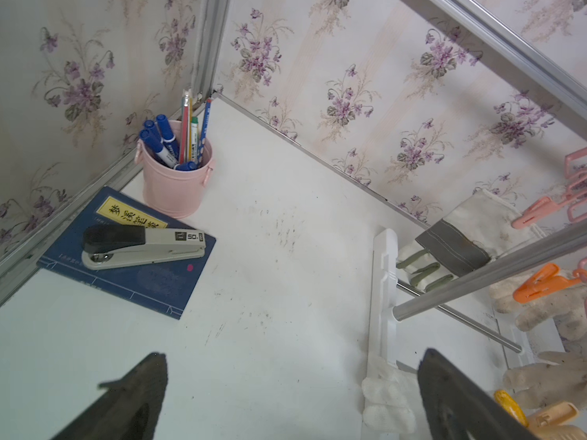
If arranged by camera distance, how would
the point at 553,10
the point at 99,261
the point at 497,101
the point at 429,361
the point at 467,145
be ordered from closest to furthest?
the point at 429,361, the point at 99,261, the point at 553,10, the point at 497,101, the point at 467,145

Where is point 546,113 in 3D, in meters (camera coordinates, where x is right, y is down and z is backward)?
(0.514, -0.202, -0.529)

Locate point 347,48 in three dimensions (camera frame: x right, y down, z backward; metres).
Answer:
(0.112, -0.336, -0.546)

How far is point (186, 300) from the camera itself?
378mm

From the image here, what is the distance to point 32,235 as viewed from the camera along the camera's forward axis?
0.389 meters

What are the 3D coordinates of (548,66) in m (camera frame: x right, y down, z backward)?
(0.427, -0.241, -0.434)

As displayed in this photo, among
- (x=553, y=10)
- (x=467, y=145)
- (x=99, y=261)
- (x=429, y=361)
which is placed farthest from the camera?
(x=467, y=145)

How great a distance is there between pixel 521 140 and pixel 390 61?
0.334m

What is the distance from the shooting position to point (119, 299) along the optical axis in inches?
13.86

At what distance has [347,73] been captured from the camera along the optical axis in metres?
0.577

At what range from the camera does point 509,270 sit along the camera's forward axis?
1.016 feet

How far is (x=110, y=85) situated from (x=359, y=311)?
0.546 metres

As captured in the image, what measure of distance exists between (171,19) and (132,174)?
10.35 inches

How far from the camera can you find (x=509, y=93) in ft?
1.718

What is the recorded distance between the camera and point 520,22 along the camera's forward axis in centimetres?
44.9

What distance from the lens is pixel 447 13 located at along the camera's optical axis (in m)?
0.427

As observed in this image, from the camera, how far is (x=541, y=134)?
1.824ft

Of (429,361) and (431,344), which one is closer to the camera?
(429,361)

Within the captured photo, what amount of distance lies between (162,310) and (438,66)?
25.23 inches

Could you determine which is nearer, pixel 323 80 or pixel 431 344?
pixel 431 344

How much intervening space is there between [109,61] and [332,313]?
1.667 ft

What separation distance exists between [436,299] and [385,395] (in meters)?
0.146

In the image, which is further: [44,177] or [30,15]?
[44,177]
